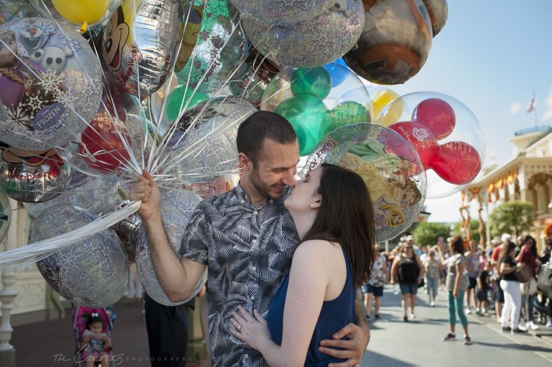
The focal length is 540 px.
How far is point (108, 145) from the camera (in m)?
2.98
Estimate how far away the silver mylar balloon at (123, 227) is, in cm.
322.9
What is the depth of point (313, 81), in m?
3.69
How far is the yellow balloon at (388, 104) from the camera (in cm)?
400.8
